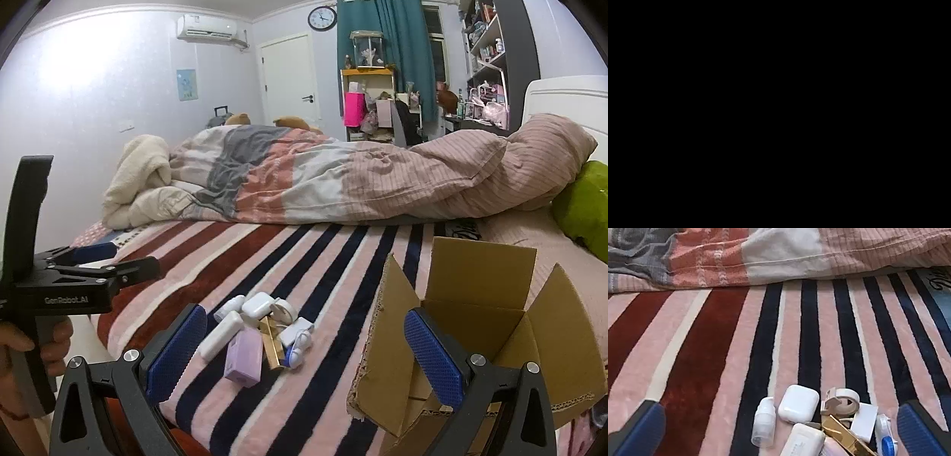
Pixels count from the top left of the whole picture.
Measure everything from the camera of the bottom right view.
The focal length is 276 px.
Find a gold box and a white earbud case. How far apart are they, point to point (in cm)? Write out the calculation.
Gold box: pixel (850, 441), depth ≈ 28.6 cm
White earbud case: pixel (798, 404), depth ≈ 32.3 cm
Difference across the image ≈ 6.9 cm
Depth difference = 32.3 - 28.6 = 3.7 cm
Total distance = sqrt(difference across the image^2 + depth difference^2) = sqrt(6.9^2 + 3.7^2) = 7.8 cm
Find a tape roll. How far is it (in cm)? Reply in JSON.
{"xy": [841, 400], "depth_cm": 31.6}
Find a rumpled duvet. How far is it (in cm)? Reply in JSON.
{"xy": [783, 230], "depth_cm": 53.3}
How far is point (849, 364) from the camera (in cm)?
39.5
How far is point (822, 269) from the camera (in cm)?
54.0
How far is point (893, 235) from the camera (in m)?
0.512
